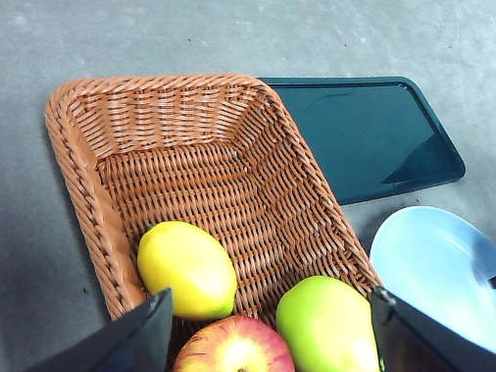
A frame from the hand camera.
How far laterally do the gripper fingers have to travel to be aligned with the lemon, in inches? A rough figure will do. Left 2 inches.
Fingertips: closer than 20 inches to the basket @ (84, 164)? Yes.
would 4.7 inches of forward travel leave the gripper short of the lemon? Yes.
